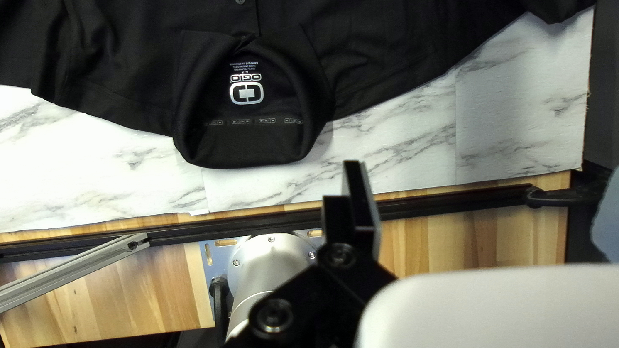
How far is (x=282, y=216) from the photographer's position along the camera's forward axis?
54.3 centimetres

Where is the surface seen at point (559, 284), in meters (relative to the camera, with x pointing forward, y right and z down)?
(0.074, 0.042, 0.018)

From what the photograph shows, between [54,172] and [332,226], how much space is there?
0.502m

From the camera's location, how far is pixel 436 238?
1.851 feet

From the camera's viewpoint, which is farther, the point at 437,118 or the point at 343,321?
the point at 437,118

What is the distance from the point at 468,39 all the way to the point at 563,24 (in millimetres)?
107

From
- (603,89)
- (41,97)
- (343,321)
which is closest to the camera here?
(343,321)

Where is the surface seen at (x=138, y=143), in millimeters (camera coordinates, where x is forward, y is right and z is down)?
(508, -199, -35)

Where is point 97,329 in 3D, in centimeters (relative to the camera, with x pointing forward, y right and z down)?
(59.3, -28.6, 20.9)

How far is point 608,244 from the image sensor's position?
0.470 ft

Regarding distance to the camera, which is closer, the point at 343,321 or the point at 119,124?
the point at 343,321

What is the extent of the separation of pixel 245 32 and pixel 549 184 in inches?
16.13

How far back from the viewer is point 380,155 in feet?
1.728

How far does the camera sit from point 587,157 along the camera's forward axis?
1.803 ft

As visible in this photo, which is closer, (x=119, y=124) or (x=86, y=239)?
(x=119, y=124)

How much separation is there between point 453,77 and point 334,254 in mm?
446

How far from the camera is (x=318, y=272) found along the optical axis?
100mm

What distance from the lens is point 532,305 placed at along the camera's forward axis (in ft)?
0.232

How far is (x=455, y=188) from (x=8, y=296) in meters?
0.500

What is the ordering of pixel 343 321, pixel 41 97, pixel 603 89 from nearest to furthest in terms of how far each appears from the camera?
1. pixel 343 321
2. pixel 41 97
3. pixel 603 89

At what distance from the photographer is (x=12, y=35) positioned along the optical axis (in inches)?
18.27

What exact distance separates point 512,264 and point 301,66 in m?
0.380

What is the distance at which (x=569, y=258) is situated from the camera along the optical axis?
590 millimetres
